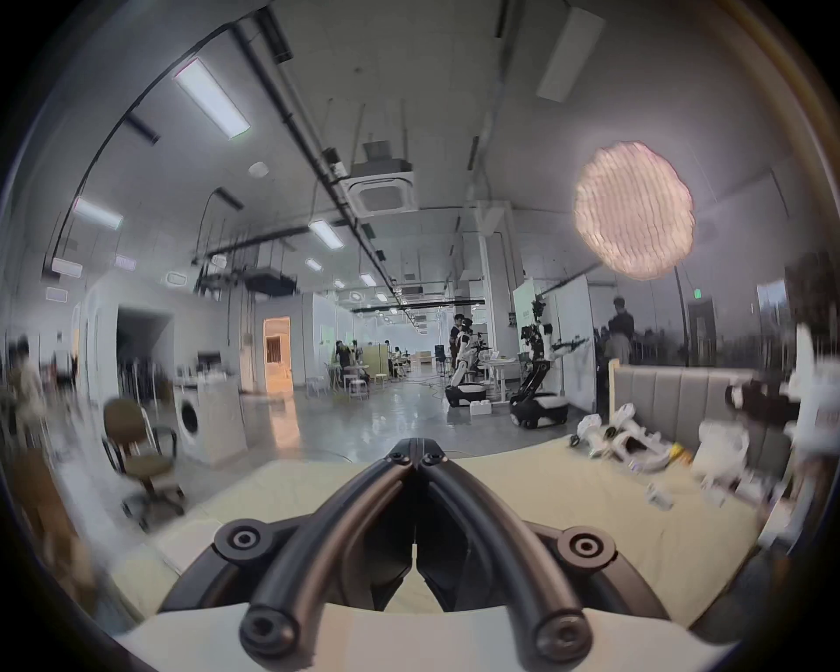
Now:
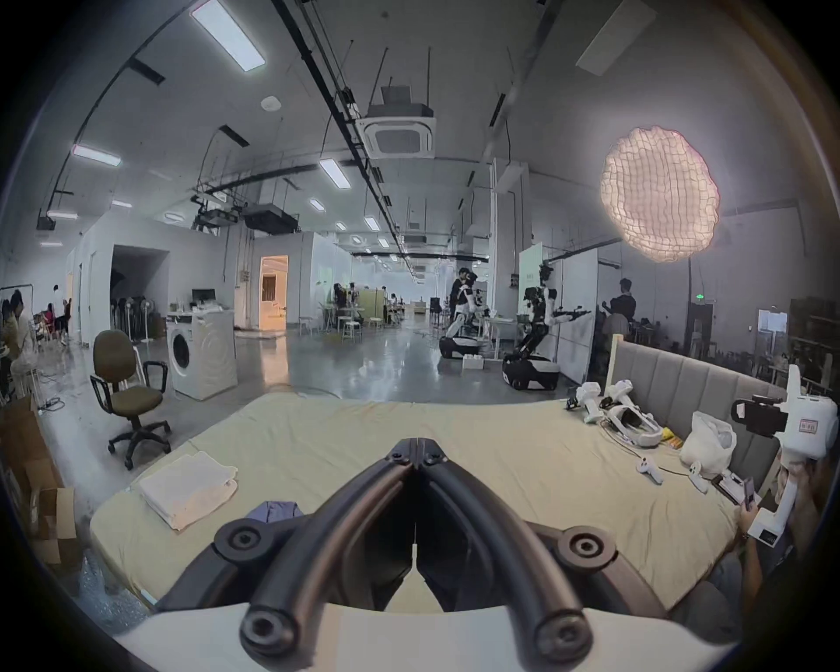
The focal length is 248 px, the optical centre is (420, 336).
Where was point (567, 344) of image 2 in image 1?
[572, 375]
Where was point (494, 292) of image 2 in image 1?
[494, 333]
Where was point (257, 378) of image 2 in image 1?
[268, 442]
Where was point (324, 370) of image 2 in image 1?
[335, 431]
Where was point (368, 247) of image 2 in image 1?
[368, 302]
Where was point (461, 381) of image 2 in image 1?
[471, 429]
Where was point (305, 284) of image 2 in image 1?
[308, 345]
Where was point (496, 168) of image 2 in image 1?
[480, 210]
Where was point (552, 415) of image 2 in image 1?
[557, 454]
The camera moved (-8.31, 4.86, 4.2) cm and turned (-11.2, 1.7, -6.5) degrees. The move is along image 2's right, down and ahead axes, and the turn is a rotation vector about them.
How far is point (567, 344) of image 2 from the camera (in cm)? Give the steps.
In image 1: (572, 375)
Lens distortion: too large to triangulate
Depth by eye ≈ 320.2 cm
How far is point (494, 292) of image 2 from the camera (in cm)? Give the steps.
In image 1: (494, 333)
Lens distortion: small
Without the rotation = (494, 333) rotated by (11.2, -1.7, 6.5) degrees = (490, 292)
Shift in x = 490 − 494 = -4 px, too small to triangulate
Depth by eye ≈ 611.9 cm
